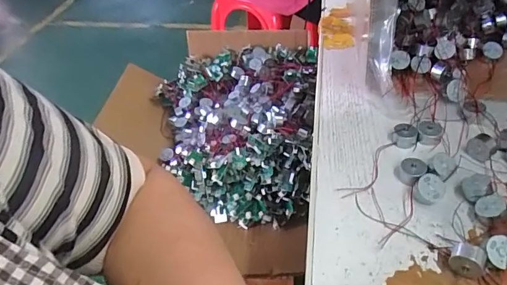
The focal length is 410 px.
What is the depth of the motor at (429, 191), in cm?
35.3
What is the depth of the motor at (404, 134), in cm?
40.9
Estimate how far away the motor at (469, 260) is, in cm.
29.8
